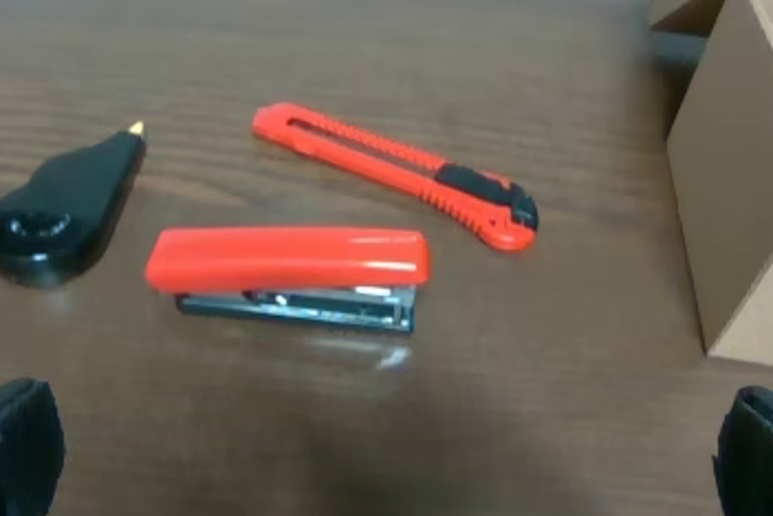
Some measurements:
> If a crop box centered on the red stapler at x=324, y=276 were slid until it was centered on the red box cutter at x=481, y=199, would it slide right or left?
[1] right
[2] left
1
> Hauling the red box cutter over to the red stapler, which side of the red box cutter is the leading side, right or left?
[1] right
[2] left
2
